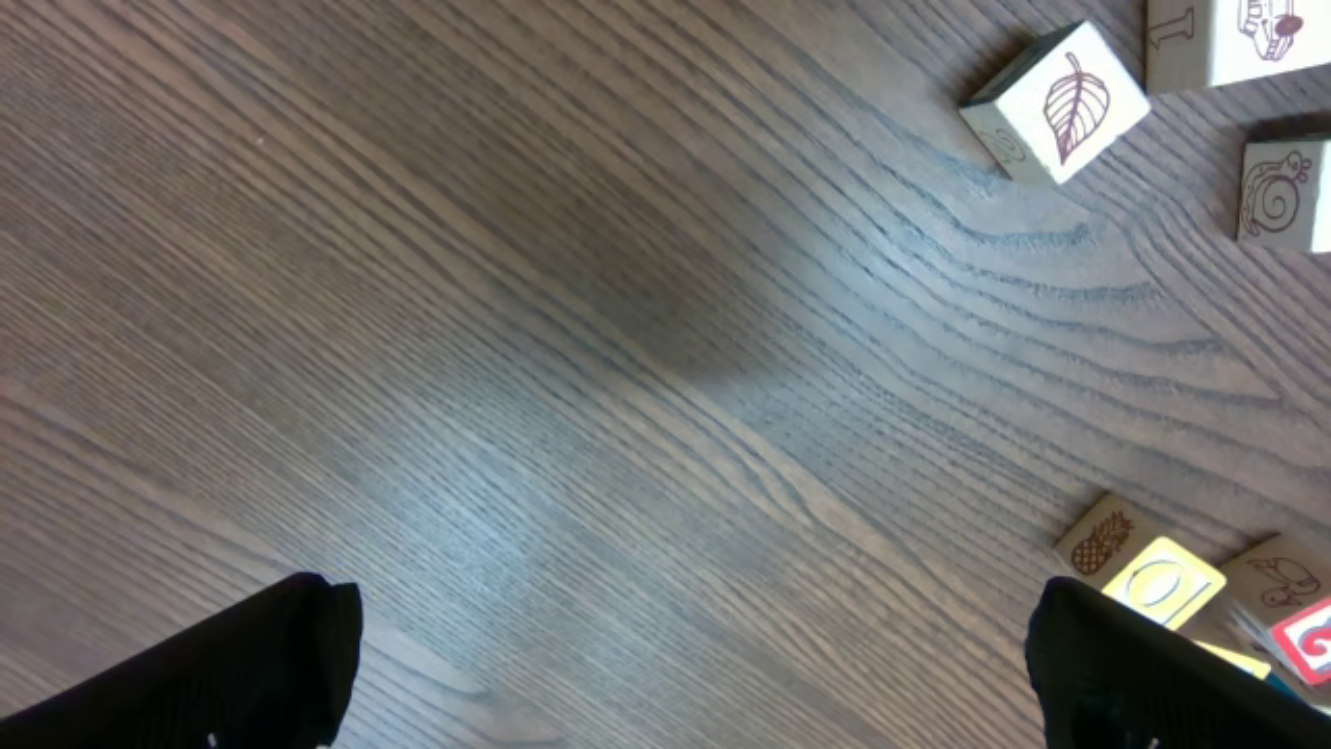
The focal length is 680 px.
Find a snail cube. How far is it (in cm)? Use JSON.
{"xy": [1286, 175], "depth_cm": 18.9}
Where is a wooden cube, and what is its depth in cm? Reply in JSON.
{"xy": [1061, 102], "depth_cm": 17.7}
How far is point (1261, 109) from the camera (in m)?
0.202
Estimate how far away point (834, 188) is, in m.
0.217
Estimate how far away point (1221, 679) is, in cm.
6.5
